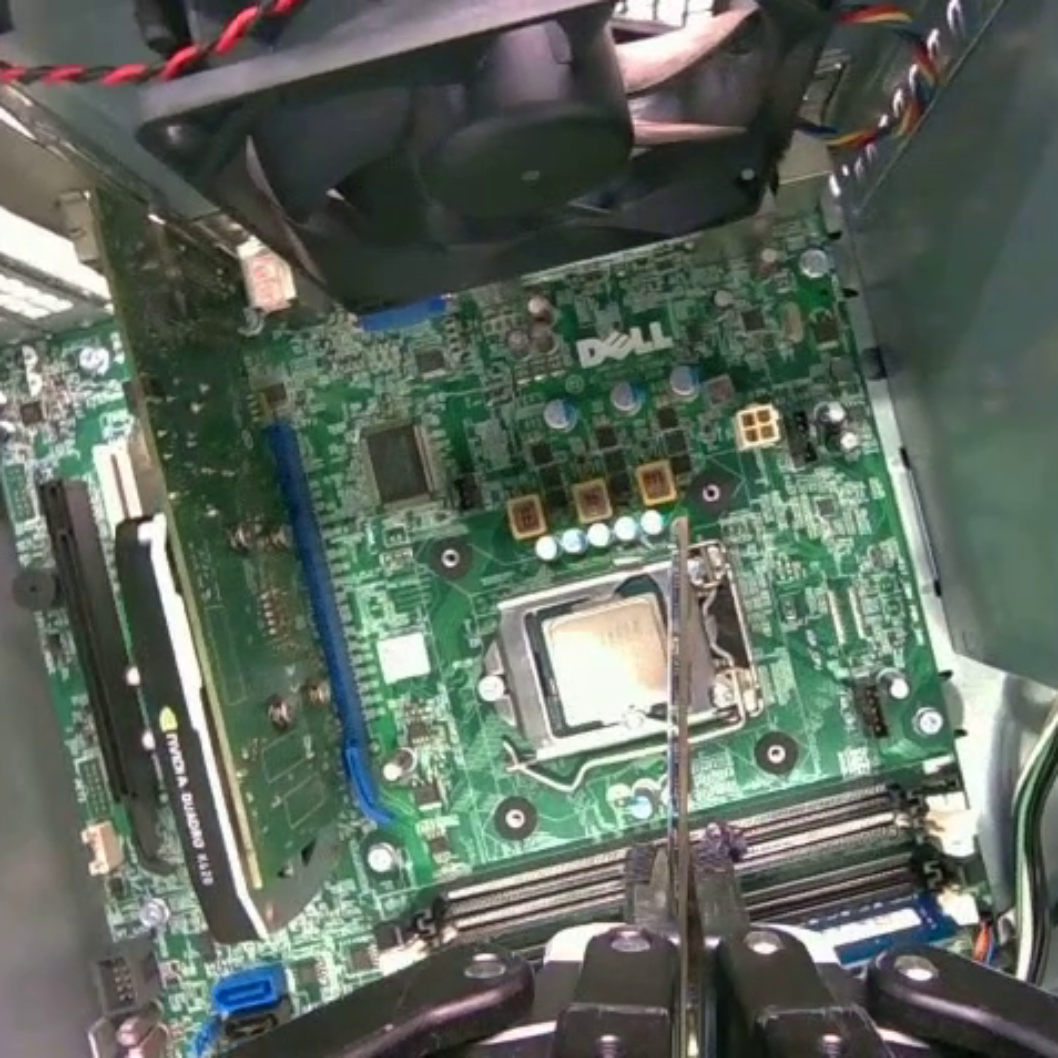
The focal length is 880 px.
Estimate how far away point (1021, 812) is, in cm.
23.9
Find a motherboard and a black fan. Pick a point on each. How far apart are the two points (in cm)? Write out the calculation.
Motherboard: at (344, 580), depth ~ 24.7 cm
Black fan: at (422, 149), depth ~ 14.0 cm
Offset in the image plane ~ 8.7 cm
Depth offset = 24.7 - 14.0 = 10.7 cm
Total distance = sqrt(offset in the image plane**2 + depth offset**2) = sqrt(8.7**2 + 10.7**2) = 13.8 cm
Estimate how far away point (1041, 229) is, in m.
0.154
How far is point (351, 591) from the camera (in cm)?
24.7
